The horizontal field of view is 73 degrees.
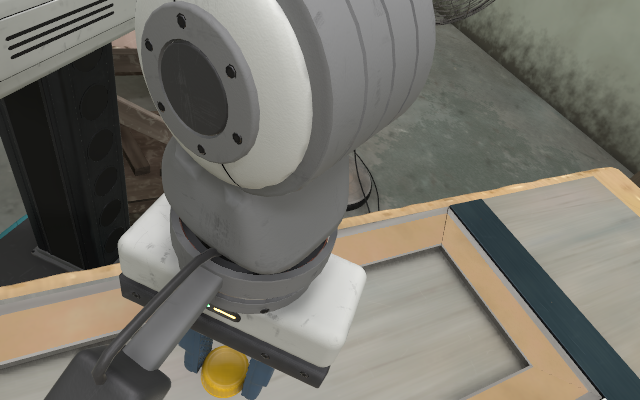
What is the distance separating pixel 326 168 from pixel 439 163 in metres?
2.028

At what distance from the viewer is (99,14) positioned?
428mm

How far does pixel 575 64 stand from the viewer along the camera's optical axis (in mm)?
2625

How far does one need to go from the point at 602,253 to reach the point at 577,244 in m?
0.035

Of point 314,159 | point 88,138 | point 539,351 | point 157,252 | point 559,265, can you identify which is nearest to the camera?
point 314,159

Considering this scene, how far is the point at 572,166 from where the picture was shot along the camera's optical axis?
91.82 inches

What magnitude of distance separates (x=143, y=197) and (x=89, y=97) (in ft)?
2.452

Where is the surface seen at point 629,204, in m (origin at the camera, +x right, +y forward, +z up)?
(0.490, 0.691, -0.007)

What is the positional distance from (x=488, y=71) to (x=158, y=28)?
3189 millimetres

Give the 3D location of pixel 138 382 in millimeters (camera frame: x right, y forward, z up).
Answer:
(-51, 122, -51)

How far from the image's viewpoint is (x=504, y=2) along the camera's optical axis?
2985 millimetres

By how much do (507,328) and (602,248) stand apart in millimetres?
247

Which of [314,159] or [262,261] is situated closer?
[314,159]

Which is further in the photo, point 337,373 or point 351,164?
point 351,164

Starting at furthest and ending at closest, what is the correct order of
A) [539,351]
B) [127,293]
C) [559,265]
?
[559,265]
[539,351]
[127,293]

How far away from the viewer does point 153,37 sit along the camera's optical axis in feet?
0.350

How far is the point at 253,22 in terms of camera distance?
3.59 inches

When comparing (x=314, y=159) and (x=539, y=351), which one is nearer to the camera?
(x=314, y=159)

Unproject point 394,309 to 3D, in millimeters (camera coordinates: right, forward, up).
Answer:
(75, 440, -111)

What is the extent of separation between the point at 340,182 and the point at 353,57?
77 millimetres

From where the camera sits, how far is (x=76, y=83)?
0.639 meters

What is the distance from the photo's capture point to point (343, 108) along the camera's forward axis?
10.1 cm

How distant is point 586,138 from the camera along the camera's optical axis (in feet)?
8.533
